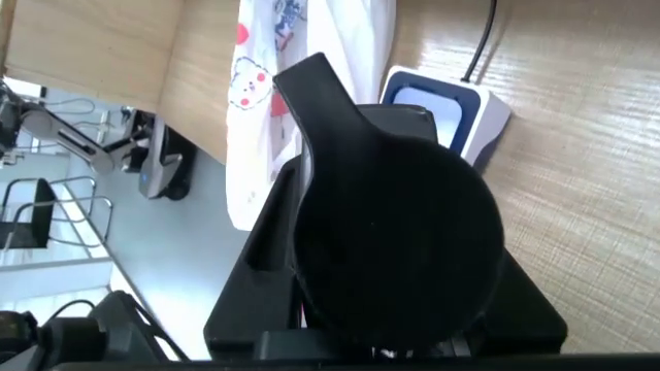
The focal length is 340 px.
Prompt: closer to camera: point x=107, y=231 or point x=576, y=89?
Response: point x=576, y=89

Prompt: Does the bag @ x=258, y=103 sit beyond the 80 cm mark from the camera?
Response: no

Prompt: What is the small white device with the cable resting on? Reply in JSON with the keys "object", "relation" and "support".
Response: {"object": "small white device with a cable", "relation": "on", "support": "wood-look tabletop"}

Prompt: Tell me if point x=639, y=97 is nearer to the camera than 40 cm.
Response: yes

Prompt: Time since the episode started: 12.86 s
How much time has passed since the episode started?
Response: 12.86 s

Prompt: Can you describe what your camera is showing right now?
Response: A large black round object with a flat handle-like part fills the middle of the view, in front of dark gripper parts. Behind it is a wood-look tabletop with a white plastic bag with red and blue prints and a small white device with a cable. On the left, past the table edge, there is a grey floor with a metal-framed chair and some robotic equipment.

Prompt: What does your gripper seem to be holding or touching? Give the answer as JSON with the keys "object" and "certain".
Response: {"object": "black round object with a flat handle-like part", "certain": false}

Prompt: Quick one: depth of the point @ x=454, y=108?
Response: 25.8 cm

